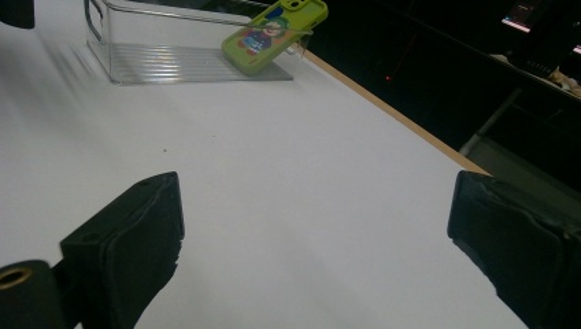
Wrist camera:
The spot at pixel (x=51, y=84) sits 0.257m from the camera.
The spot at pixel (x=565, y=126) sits 1.403m from the camera.
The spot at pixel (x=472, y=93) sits 1.475m from the camera.
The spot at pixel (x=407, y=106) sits 1.753m from the camera.
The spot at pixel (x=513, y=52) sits 1.071m from the camera.
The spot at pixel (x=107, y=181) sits 0.200m from the camera.
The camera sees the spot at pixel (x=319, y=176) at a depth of 0.287m.
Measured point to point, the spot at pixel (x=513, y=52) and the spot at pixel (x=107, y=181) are 1.342m apart.
